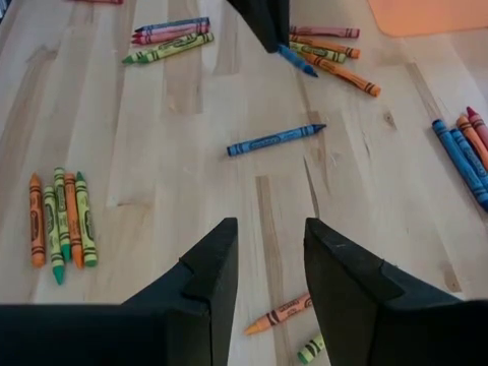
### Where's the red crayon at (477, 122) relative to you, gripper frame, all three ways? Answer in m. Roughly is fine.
0.19 metres right / 0.00 metres up / 0.19 metres forward

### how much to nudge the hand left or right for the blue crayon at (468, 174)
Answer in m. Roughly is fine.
0.16 metres right

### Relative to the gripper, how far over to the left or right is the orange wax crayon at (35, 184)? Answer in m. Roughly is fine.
0.20 metres left

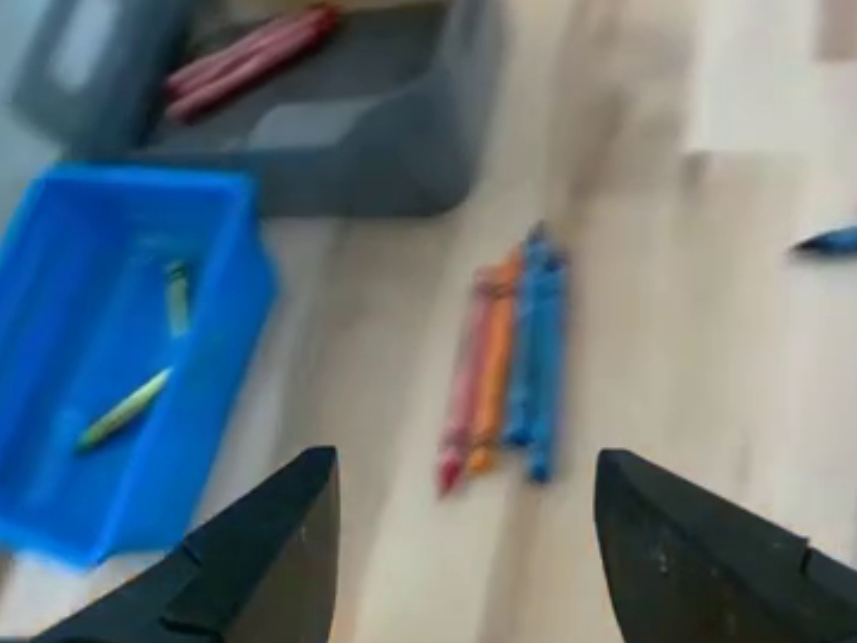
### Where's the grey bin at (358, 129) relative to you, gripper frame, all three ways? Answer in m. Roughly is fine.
0.03 metres left / 0.03 metres up / 0.19 metres forward

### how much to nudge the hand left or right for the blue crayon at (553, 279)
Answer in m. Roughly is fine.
0.05 metres right

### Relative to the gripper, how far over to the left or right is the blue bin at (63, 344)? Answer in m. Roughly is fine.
0.16 metres left

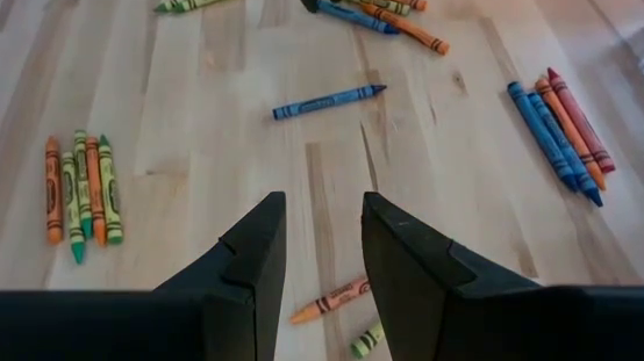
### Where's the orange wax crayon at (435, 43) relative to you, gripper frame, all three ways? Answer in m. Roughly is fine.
0.10 metres right / 0.03 metres up / 0.23 metres forward

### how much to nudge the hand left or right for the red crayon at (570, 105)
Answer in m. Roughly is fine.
0.19 metres right

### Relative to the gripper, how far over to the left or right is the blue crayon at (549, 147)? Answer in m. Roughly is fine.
0.16 metres right

